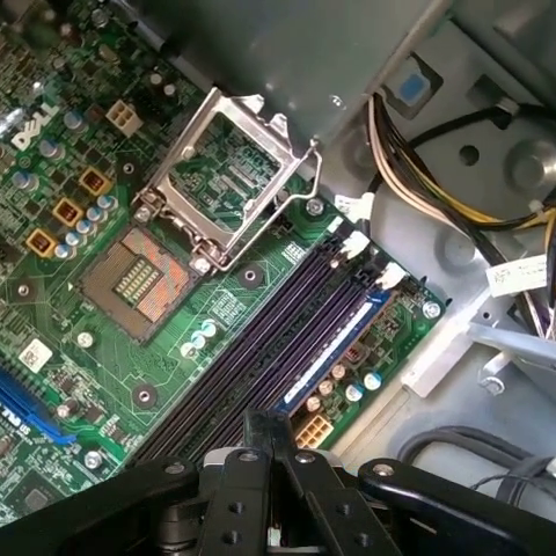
Operator: If the robot clears objects from right to left in the image, which does it pick first, the ram or the CPU socket?
[A] the ram [B] the CPU socket
Robot: A
Operator: If a box is put right beside the ram on its left-hand side in the picture, is it horizontally closer to the CPU socket than the ram is?
[A] yes [B] no
Robot: A
